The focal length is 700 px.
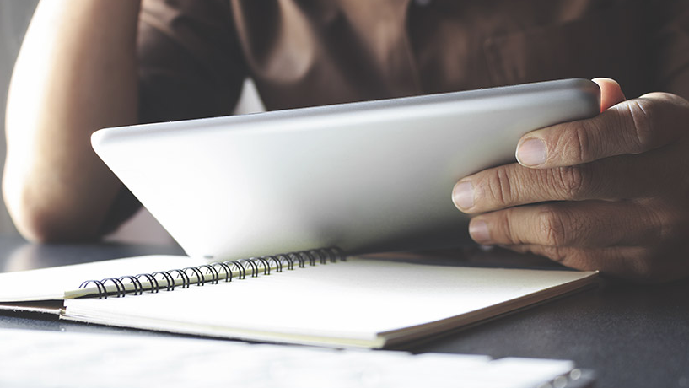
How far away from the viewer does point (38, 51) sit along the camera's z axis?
37.2 inches

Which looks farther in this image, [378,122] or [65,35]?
[65,35]

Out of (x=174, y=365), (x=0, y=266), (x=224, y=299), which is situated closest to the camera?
(x=174, y=365)

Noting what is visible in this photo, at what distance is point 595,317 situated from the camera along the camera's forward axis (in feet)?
1.17

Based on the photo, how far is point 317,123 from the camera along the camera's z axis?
0.38 metres

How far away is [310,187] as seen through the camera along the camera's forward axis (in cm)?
45

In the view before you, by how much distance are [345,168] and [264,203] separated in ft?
0.26

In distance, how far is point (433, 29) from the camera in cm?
96

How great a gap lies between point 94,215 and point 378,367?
0.80 metres

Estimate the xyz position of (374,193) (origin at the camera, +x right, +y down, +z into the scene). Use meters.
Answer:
(0.02, 0.00, 0.46)

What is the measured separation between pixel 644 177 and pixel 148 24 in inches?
33.8

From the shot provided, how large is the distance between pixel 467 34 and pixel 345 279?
62 centimetres

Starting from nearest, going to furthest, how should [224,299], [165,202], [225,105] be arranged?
1. [224,299]
2. [165,202]
3. [225,105]

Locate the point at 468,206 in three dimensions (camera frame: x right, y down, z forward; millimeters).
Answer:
(81, 8, 455)

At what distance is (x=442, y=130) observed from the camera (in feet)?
1.25

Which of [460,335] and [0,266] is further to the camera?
[0,266]

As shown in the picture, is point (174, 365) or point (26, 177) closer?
point (174, 365)

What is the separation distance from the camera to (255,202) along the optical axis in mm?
475

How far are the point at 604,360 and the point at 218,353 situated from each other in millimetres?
150

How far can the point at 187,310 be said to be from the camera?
0.33 metres

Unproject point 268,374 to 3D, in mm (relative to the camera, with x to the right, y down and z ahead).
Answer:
(-22, 53, 206)

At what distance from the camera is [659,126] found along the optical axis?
435 millimetres

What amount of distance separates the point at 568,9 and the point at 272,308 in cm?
78
